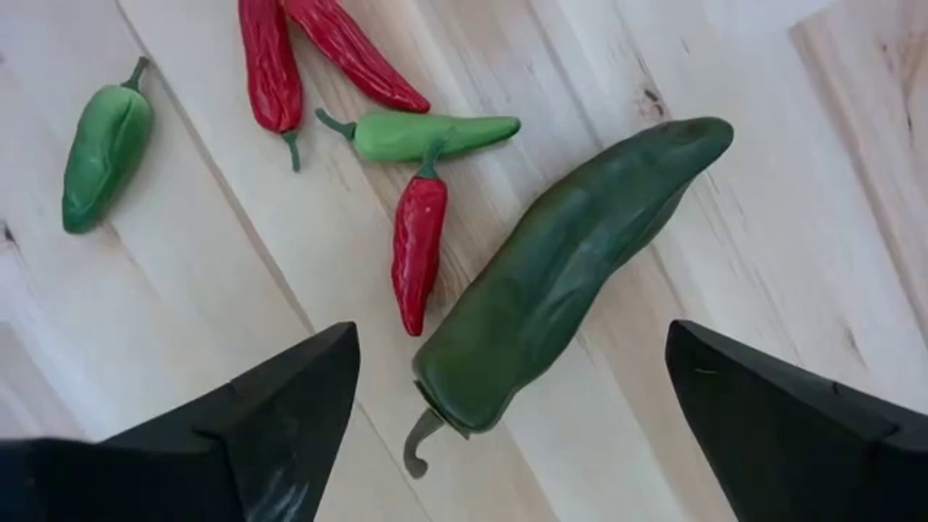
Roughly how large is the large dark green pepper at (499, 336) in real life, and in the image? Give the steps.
Real span ≈ 15.2 cm
Opposite edges: (403, 456), (673, 122)
Span in pixels = sqrt((673 - 403)^2 + (456 - 122)^2) = 429 px
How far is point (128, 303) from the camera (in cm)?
17.0
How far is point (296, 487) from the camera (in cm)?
7.7
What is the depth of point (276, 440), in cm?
7.0
